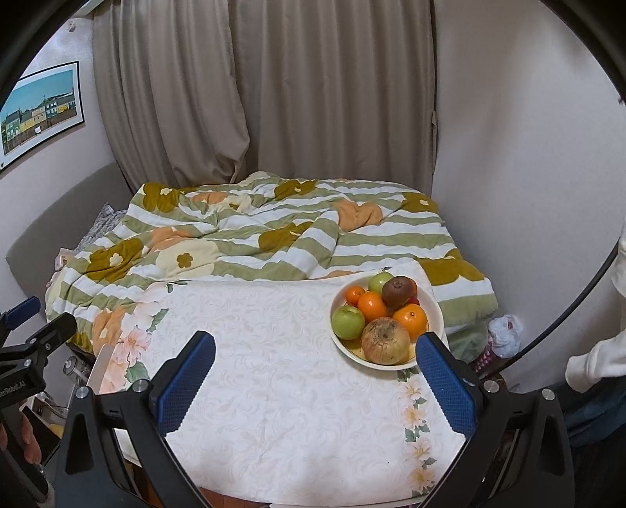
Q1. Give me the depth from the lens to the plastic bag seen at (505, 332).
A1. Roughly 0.617 m.

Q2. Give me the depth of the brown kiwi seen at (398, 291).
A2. Roughly 0.355 m.

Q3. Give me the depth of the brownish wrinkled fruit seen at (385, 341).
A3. Roughly 0.311 m.

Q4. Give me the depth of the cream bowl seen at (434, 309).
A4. Roughly 0.386 m.

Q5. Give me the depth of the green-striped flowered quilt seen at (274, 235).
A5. Roughly 0.892 m.

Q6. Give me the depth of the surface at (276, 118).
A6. Roughly 1.197 m.

